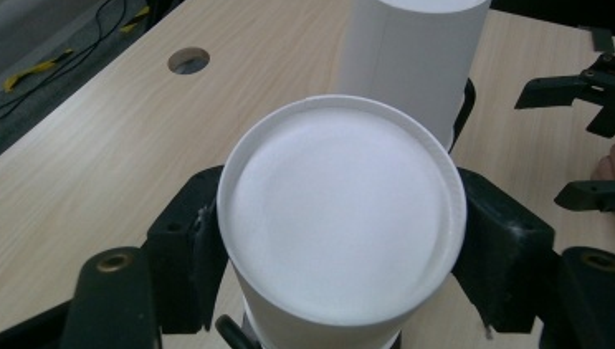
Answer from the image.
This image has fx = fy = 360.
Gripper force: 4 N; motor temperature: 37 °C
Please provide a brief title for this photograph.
Robotic gripper at work
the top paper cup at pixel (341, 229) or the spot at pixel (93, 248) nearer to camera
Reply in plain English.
Between the top paper cup at pixel (341, 229) and the spot at pixel (93, 248), the lens is nearest to the top paper cup at pixel (341, 229).
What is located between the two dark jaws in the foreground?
A white, cup-like object with a round top is between the two dark jaws.
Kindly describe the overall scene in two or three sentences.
A dark gripper is positioned around a white, cup-like object above a light wood-grain table. A second white, cylindrical object stands behind it, and parts of another dark mechanism are visible at the right edge. Dark cables and yellow-and-black markings can be seen on the floor at the upper left.
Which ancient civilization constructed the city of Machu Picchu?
Machu Picchu was constructed by the Inca civilization.
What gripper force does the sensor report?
The reported gripper force is 4 N.
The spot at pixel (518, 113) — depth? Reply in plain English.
The scene depth at the spot at pixel (518, 113) is 0.364 m.
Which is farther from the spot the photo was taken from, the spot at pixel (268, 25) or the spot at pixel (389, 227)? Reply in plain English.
Ranking the spot at pixel (268, 25) and the spot at pixel (389, 227) by depth, the farther comes out as the spot at pixel (268, 25).
